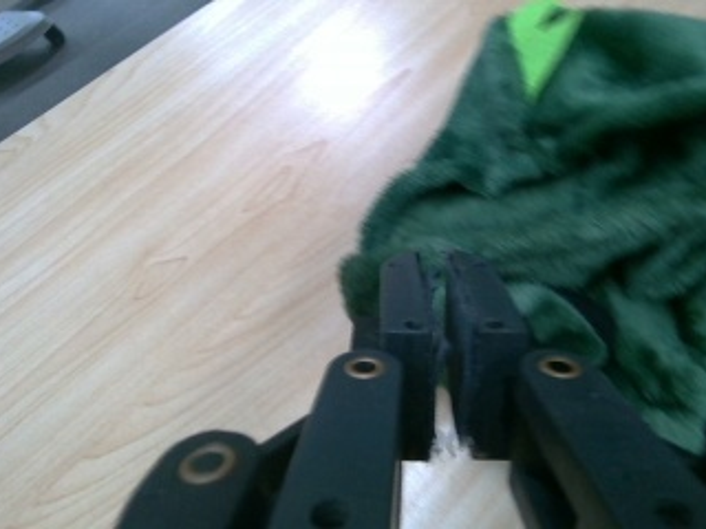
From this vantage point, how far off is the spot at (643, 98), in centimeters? Approx. 10.4 cm
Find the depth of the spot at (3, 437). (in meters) Approx. 0.222 m
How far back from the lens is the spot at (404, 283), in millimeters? Approx. 92 mm
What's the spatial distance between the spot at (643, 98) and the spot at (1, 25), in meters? Approx. 1.828 m
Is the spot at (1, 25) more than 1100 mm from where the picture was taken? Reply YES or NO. YES
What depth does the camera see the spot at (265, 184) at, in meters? Approx. 0.268 m
